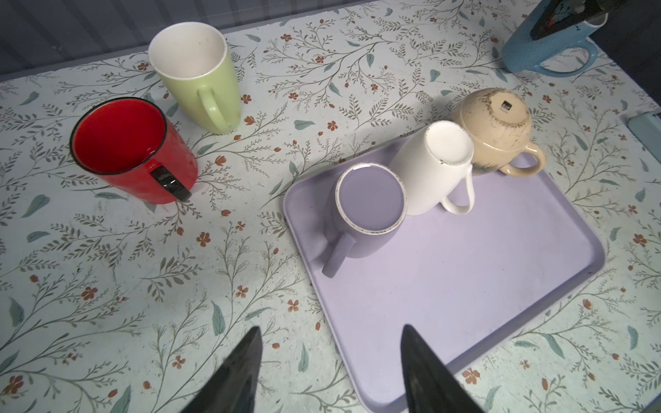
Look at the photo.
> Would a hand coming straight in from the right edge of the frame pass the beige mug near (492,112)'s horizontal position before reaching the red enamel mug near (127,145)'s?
Yes
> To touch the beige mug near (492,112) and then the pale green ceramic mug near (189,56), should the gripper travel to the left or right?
Left
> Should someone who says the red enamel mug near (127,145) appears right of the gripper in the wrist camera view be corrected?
Yes
